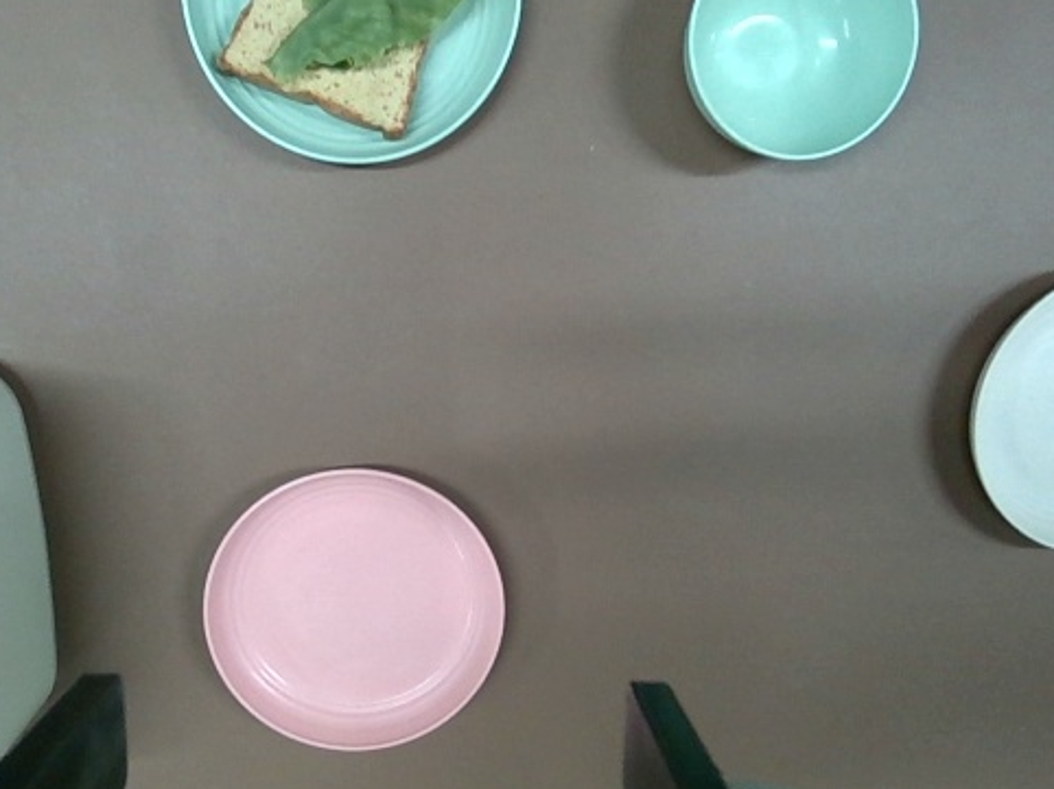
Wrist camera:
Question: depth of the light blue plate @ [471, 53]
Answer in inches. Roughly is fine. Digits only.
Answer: 20

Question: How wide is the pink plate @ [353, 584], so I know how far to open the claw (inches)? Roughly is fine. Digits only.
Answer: 8

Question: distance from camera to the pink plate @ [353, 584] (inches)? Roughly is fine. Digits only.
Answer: 23

